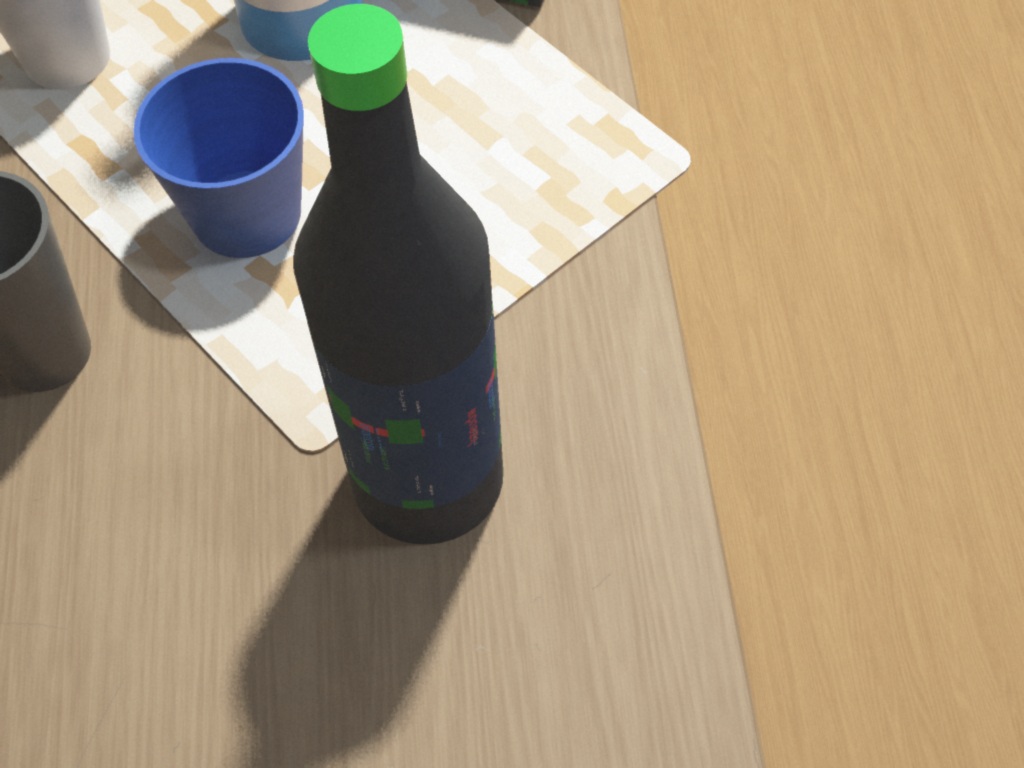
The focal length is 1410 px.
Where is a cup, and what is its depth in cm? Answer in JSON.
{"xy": [224, 144], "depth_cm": 78.0}
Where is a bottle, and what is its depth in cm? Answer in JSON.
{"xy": [397, 298], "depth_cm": 51.4}
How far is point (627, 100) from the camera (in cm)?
82.6
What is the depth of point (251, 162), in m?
0.792
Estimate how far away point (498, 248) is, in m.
0.770
